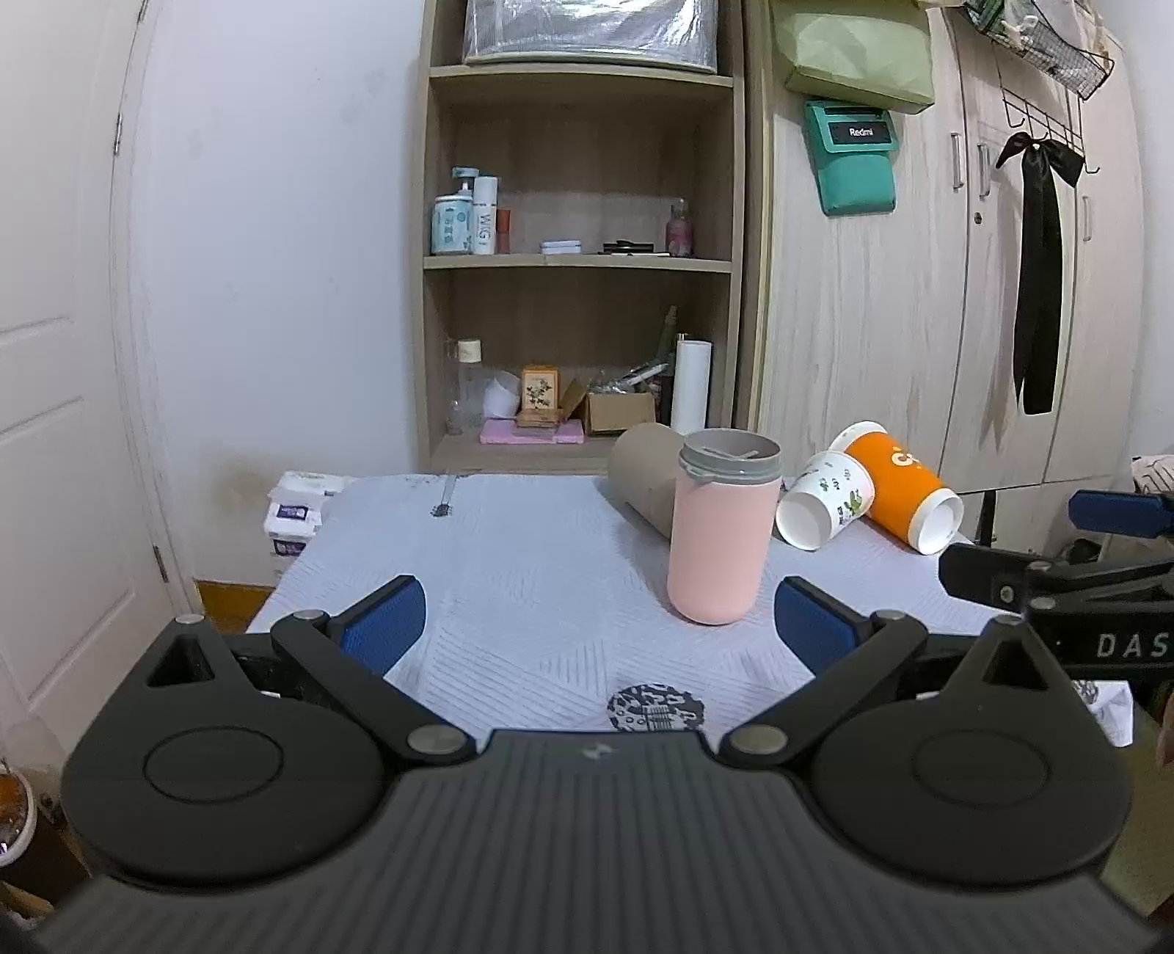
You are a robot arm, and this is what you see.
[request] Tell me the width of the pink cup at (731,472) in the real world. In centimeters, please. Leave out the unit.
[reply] 6.0
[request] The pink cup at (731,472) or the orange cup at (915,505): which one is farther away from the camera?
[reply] orange cup
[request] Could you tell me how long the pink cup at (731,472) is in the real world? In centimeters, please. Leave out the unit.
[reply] 12.4
